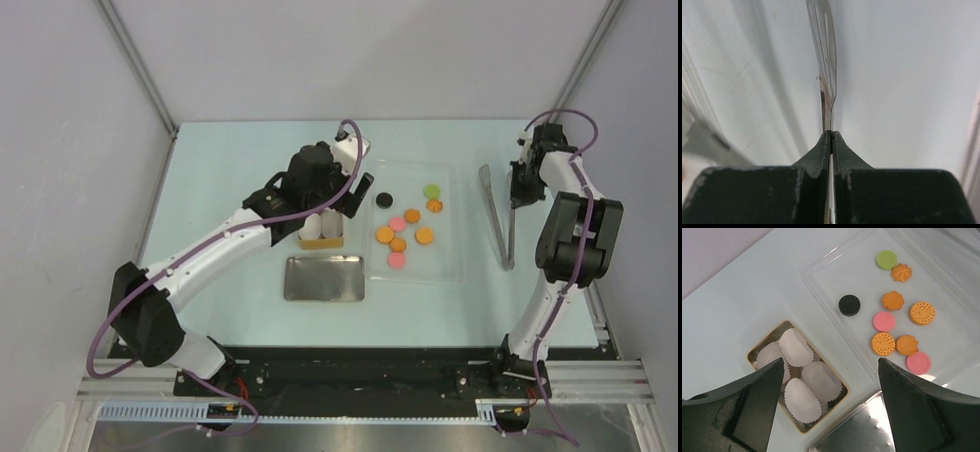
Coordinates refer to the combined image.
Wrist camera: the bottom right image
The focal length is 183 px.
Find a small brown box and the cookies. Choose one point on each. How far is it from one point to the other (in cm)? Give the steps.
Small brown box: at (752, 353), depth ≈ 36.7 cm
Cookies: at (884, 321), depth ≈ 37.5 cm
Difference across the image ≈ 27.7 cm
Depth difference = 37.5 − 36.7 = 0.8 cm
Straight-line distance = √(difference across the image² + depth difference²) = √(27.7² + 0.8²) = 27.7 cm
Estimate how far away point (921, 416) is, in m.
0.078
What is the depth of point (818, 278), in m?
0.429
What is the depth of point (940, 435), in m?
0.066
